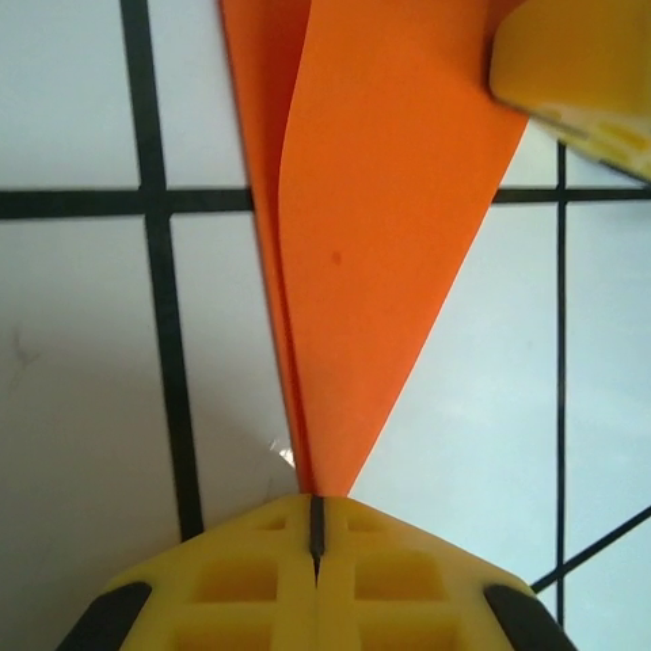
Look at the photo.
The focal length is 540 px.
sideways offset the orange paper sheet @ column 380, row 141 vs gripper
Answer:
Probably 0.011 m to the right.
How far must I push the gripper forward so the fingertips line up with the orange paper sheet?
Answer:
Around 0.033 m to go.
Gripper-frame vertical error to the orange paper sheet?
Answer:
Should be 0.060 m up.
